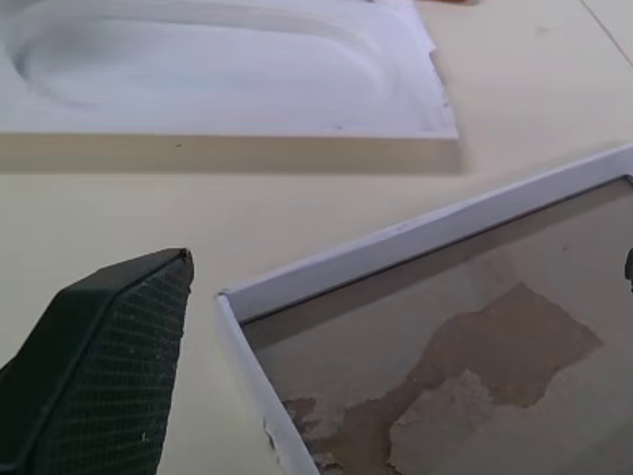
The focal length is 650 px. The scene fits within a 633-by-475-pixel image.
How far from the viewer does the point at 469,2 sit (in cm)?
31.8

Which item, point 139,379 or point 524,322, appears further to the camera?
point 524,322

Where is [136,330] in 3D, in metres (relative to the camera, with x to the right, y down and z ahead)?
(-0.022, 0.011, 0.079)

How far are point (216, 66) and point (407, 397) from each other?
0.471ft

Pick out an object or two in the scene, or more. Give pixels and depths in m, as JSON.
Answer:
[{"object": "box", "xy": [495, 389], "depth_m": 0.187}]

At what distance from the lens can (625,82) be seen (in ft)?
0.997

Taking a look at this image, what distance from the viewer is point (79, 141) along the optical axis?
209 mm

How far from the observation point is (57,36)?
0.237 meters

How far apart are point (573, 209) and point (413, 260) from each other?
0.248 ft

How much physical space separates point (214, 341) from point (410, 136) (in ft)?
0.360

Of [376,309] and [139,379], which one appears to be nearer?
[139,379]

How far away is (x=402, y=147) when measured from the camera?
9.56 inches

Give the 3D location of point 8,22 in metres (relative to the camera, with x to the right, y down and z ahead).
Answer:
(-0.109, -0.077, 0.233)

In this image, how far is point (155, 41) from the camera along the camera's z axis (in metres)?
0.248

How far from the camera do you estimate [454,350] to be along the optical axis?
0.633 feet

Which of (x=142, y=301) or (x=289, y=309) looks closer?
(x=142, y=301)

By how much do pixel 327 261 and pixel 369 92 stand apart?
9.8 centimetres

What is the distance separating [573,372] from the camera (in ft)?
0.642
